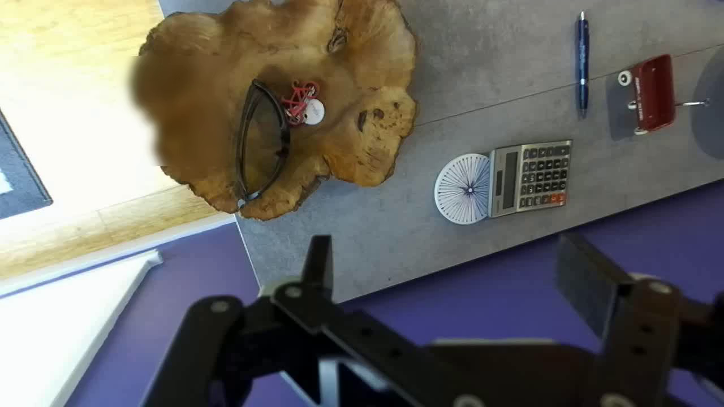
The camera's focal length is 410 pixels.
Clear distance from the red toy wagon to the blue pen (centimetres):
5
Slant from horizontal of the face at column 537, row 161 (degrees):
5
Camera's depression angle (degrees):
70
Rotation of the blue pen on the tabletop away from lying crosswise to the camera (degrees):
81
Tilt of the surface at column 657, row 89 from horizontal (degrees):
9
